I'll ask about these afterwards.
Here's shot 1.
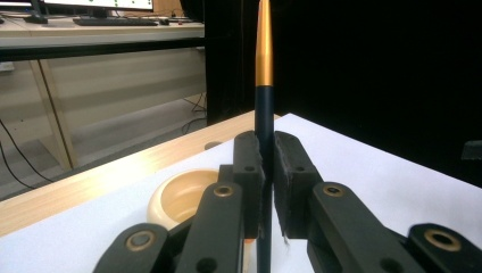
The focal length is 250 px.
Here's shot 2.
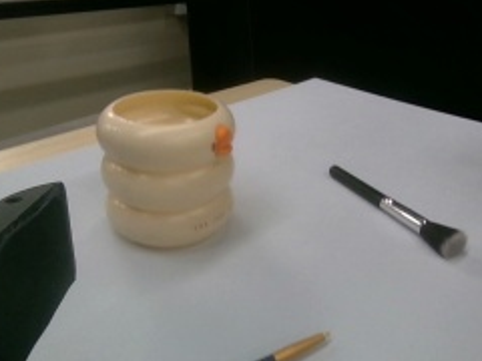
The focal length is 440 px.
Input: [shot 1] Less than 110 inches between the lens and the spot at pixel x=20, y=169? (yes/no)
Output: Yes.
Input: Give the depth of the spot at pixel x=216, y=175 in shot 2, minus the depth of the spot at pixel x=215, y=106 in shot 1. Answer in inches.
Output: -48.5
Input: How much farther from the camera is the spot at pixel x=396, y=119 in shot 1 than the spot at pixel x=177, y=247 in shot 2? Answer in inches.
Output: 23.2
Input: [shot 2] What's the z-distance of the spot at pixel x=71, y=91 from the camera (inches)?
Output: 63.1
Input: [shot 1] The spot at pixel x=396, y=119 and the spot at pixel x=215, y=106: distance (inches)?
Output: 38.6
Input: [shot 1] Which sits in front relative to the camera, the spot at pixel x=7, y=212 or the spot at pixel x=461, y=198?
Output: spot at pixel x=7, y=212
